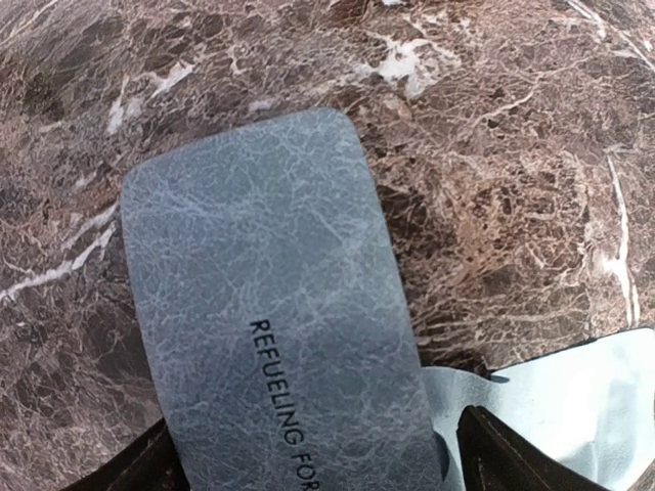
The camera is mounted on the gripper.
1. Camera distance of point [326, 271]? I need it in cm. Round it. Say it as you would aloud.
Eight centimetres
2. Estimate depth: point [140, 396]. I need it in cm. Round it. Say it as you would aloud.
Eleven centimetres
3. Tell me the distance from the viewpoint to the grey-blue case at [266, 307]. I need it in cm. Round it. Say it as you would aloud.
Eight centimetres
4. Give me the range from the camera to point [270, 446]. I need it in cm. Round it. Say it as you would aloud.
Seven centimetres
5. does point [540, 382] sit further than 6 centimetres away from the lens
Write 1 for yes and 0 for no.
1
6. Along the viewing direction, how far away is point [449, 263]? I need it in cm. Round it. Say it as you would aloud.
Eleven centimetres
